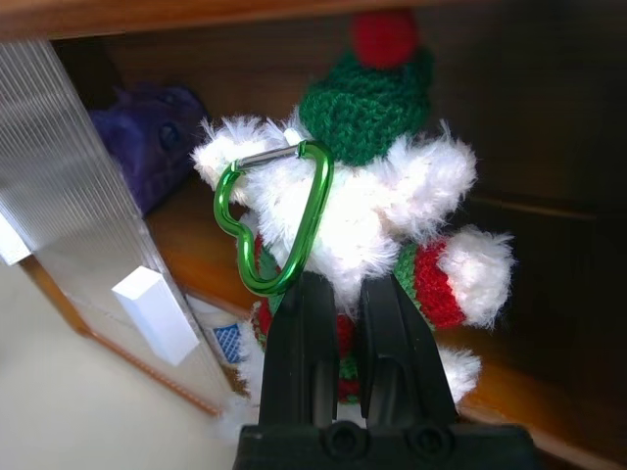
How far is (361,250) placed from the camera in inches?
3.70

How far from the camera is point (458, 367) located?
0.12m

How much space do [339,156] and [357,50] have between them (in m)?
0.03

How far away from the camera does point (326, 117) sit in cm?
9.4

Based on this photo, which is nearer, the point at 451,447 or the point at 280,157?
the point at 451,447

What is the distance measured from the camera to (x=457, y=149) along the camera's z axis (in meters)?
0.10

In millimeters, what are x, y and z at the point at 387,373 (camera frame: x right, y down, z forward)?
(15, 26, 73)

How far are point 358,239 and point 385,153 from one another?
0.02 metres

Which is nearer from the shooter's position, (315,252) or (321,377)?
(321,377)

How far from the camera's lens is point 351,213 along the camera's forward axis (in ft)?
0.31

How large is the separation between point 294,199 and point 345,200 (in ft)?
0.04

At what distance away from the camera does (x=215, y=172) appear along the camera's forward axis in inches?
4.41

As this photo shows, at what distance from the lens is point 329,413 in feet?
0.23

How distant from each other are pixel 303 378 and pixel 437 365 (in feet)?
0.08

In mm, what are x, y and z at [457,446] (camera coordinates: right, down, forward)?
(22, 31, 56)

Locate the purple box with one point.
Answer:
(147,138)

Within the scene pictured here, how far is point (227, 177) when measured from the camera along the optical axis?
107mm
